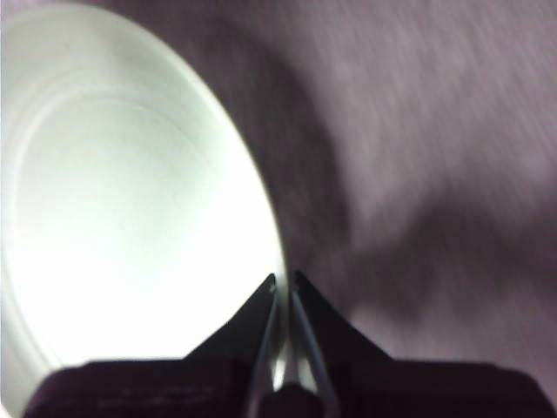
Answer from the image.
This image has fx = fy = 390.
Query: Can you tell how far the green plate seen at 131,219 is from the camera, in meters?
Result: It's roughly 0.168 meters from the lens.
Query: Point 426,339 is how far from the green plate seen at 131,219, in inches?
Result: Straight line: 4.9 inches.
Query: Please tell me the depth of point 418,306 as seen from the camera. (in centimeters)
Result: About 11.9 centimeters from the camera.
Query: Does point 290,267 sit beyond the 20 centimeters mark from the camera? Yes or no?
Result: No
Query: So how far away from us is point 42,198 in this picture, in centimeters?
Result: I'd say 18.7 centimeters.
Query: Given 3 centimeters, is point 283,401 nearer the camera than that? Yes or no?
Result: No
